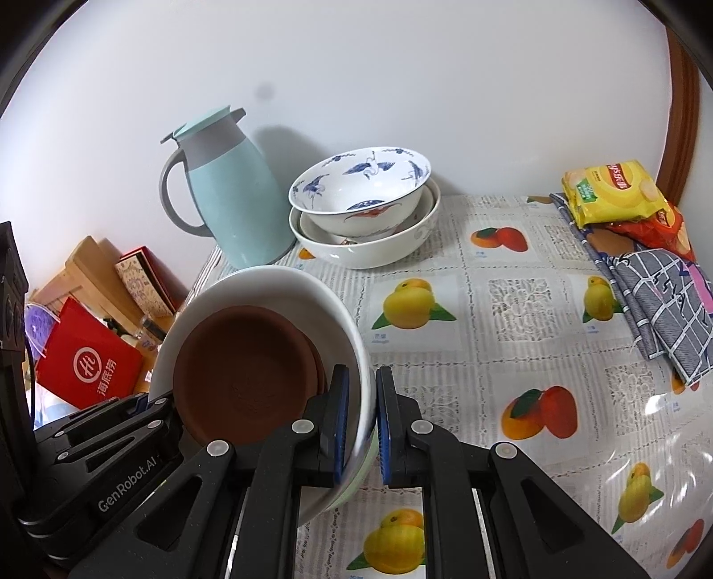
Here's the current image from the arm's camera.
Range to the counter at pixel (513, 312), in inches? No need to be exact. ~10 inches
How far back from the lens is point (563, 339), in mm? ~230 millimetres
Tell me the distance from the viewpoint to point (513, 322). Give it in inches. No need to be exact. ~10 inches
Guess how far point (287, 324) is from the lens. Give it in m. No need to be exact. ~0.12 metres
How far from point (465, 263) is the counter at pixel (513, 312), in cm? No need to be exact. ~8 centimetres
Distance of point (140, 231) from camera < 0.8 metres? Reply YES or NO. YES
